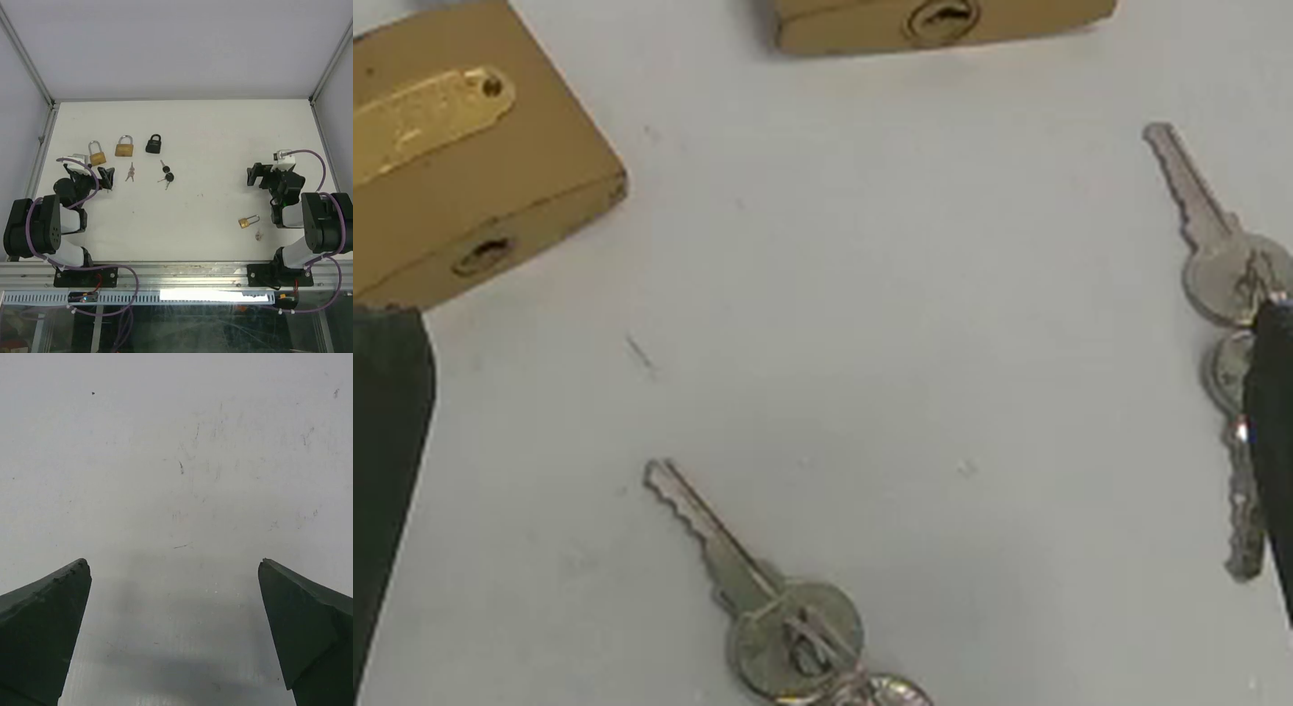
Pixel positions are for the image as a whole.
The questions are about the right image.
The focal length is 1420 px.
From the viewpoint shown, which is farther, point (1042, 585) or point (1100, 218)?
point (1100, 218)

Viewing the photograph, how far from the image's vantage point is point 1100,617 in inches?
8.69

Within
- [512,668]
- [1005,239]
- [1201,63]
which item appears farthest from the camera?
[1201,63]

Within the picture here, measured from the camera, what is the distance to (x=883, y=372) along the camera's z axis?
235mm

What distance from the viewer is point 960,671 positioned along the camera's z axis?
215mm

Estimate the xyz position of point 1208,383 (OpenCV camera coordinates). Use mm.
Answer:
(65, 5, 240)

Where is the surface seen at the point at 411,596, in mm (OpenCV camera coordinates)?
(-60, 35, 211)

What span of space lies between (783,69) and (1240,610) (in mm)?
122

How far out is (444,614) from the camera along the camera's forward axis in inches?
8.27

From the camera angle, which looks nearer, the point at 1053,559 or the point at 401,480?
the point at 401,480

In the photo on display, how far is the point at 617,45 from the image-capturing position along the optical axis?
0.849 ft

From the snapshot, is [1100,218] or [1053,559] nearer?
[1053,559]

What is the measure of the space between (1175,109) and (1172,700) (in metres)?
0.111

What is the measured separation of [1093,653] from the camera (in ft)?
0.716

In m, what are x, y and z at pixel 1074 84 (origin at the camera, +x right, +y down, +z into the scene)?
(0.048, -0.051, 0.266)

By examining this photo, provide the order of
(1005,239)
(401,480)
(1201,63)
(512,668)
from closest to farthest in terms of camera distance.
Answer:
1. (401,480)
2. (512,668)
3. (1005,239)
4. (1201,63)

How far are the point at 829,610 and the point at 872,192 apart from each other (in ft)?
0.247

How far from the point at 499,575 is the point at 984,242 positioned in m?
0.098

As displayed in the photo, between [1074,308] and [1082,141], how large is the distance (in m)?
0.036

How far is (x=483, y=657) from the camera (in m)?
0.208

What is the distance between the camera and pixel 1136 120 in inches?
10.39

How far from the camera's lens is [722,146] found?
0.825ft

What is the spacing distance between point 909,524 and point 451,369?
76 mm
